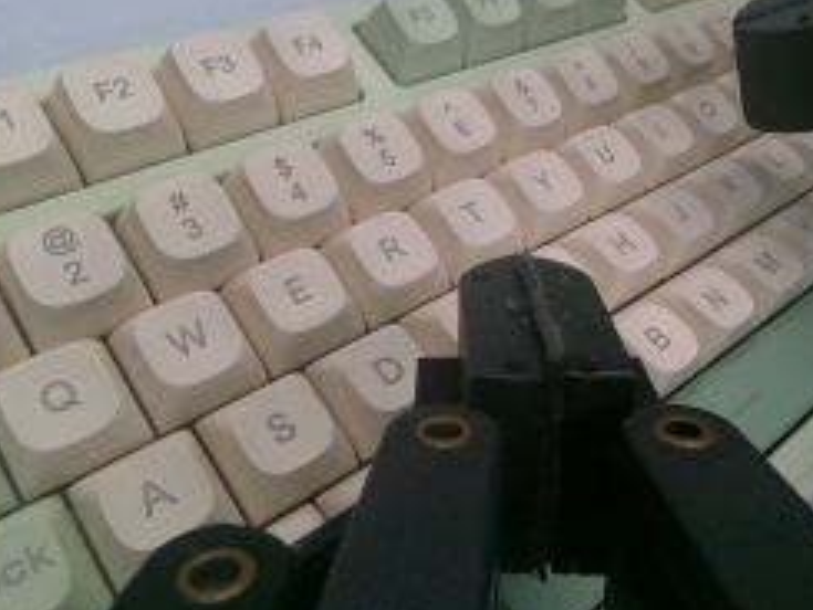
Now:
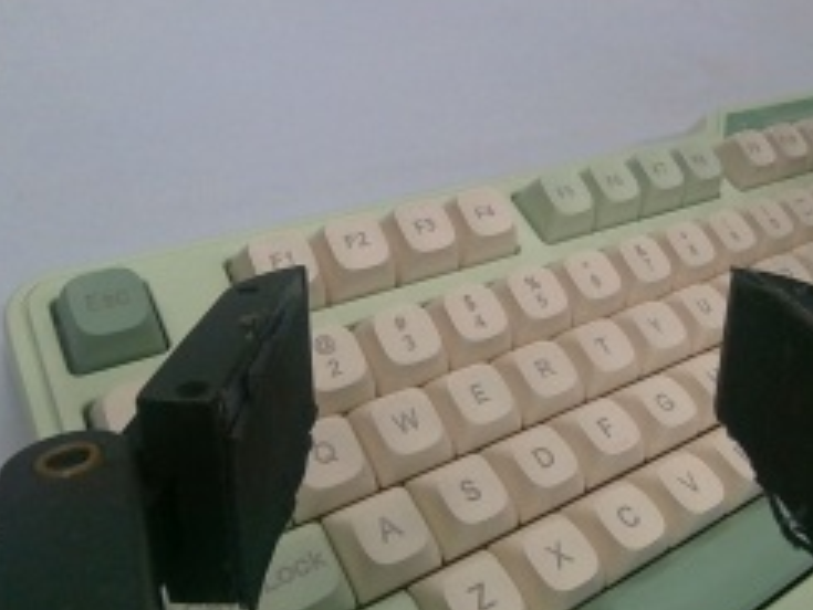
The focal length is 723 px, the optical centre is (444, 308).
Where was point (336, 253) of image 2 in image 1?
[82, 110]
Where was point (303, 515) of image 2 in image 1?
[35, 488]
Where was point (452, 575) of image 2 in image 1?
hidden
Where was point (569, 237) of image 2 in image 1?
[430, 76]
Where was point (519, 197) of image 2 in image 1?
[361, 27]
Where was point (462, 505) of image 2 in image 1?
[268, 450]
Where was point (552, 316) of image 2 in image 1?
[402, 178]
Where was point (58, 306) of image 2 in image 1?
out of view
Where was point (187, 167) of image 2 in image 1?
out of view
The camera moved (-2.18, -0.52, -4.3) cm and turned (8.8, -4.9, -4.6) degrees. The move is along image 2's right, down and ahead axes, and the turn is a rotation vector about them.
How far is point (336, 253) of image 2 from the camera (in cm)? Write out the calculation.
In image 1: (82, 110)
Lens distortion: small
With the camera's turn undone = (82, 110) rotated by (-8.8, 4.9, 4.6) degrees = (178, 206)
Parallax in x = 178 - 336 = -158 px
Pixels from centre = 178 - 444 = -266 px
Depth = (focal length * move right - pixels from centre * move ahead) / parallax = (723 * (-2.18) - (-266) * (-4.3)) / (-158) = (-1576.14 - 1143.8) / (-158) = -2719.94 / (-158) = 17.2 cm
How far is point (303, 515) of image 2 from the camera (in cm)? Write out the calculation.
In image 1: (35, 488)
Lens distortion: small
With the camera's turn undone = (35, 488) rotated by (-8.8, 4.9, 4.6) degrees = (79, 568)
Parallax in x = 79 - 303 = -224 px
Pixels from centre = 79 - 444 = -365 px
Depth = (focal length * move right - pixels from centre * move ahead) / parallax = (723 * (-2.18) - (-365) * (-4.3)) / (-224) = (-1576.14 - 1569.5) / (-224) = -3145.64 / (-224) = 14.0 cm
